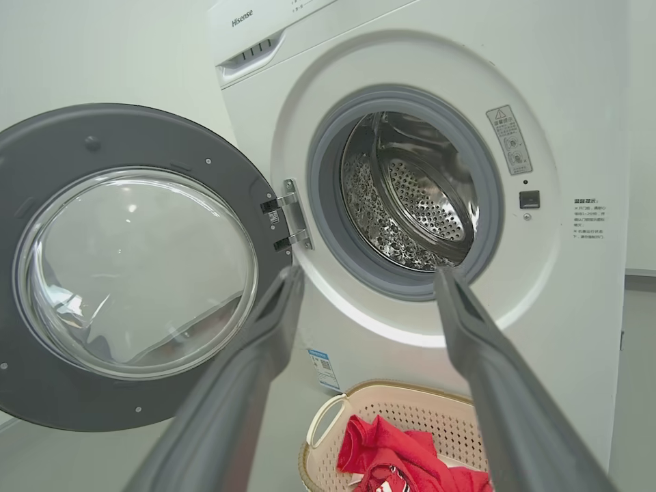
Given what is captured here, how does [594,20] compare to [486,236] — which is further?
[486,236]

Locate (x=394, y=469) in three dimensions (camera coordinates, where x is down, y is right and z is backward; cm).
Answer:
(32.2, 9.4, -45.1)

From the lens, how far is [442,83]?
38.5 centimetres

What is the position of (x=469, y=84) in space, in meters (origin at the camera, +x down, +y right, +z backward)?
(-0.176, 0.154, -0.367)

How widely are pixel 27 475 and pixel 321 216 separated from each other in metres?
1.048

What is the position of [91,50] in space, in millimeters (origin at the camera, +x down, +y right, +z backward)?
(-534, -646, -989)

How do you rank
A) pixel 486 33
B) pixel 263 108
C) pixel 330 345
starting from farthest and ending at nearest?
pixel 330 345 > pixel 263 108 > pixel 486 33

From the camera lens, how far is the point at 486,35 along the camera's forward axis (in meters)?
0.333

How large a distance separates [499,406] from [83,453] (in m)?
1.191

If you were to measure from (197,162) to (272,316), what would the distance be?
0.438m

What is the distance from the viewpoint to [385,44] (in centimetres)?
40.5

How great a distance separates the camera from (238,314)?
515 millimetres

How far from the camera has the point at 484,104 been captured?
36.6 centimetres

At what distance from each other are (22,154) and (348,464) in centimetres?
58.9

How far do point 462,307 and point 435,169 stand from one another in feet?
1.479

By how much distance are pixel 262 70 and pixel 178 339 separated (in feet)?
1.321

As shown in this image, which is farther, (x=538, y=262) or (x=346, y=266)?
(x=346, y=266)

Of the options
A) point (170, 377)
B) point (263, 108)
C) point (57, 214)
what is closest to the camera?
point (57, 214)

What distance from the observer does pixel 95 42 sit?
97.9 cm

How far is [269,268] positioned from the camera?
0.565m

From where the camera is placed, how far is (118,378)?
1.407ft

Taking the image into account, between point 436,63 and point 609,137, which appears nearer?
point 609,137

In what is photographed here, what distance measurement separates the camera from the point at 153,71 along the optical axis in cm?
97.3
